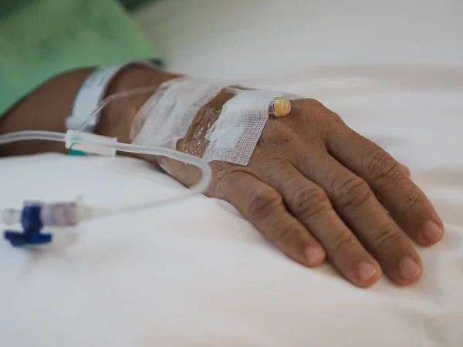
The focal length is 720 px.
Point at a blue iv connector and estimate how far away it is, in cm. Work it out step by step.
Position in the image: (28, 228)
Edges: (18, 246), (41, 206)
Size in pixels = sqrt((41 - 18)**2 + (246 - 206)**2) = 46 px
True size ~ 2.8 cm
Distance = focal length * true size / size in pixels = 720 * 2.8 / 46 = 43.8 cm
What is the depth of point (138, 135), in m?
0.61
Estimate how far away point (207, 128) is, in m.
0.57
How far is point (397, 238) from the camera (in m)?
0.47
